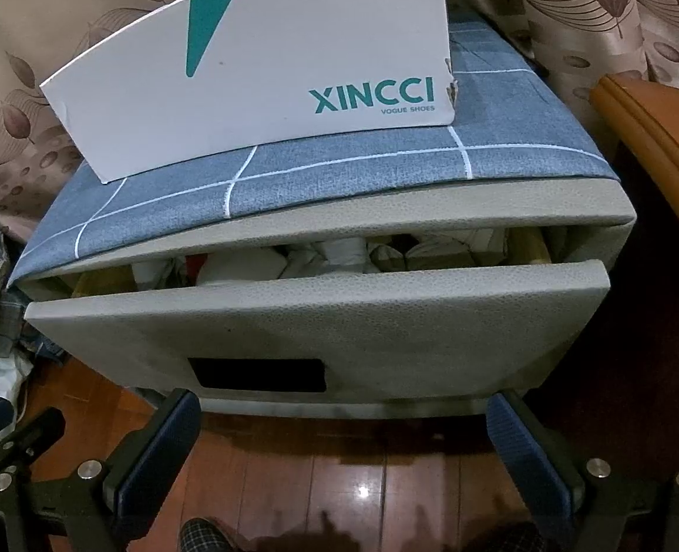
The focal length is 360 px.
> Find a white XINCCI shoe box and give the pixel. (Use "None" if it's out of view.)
275,79
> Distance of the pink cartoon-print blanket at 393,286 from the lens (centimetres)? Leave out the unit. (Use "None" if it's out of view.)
None
